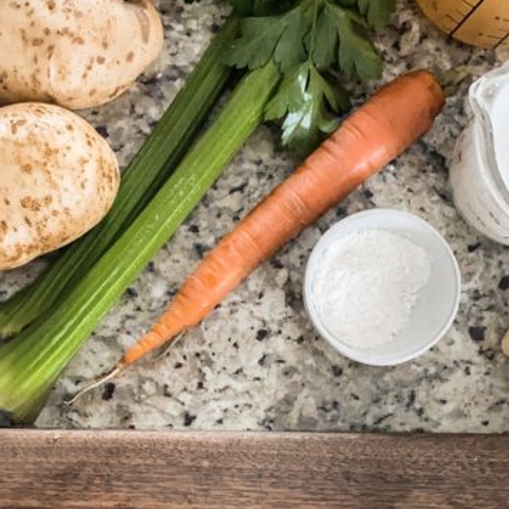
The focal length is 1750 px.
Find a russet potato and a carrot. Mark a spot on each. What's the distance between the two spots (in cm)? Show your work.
Russet potato: at (43, 35), depth: about 72.1 cm
Carrot: at (303, 198), depth: about 76.2 cm
Difference in the image plane: about 12.7 cm
Depth difference = 76.2 - 72.1 = 4.1 cm
Straight-line distance = sqrt(difference in the image plane^2 + depth difference^2) = sqrt(12.7^2 + 4.1^2) = 13.3 cm
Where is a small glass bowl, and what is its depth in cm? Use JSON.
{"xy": [427, 300], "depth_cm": 76.3}
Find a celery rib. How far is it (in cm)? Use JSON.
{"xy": [119, 264], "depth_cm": 75.6}
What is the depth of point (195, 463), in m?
0.75
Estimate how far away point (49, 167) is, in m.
0.72
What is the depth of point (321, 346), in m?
0.78
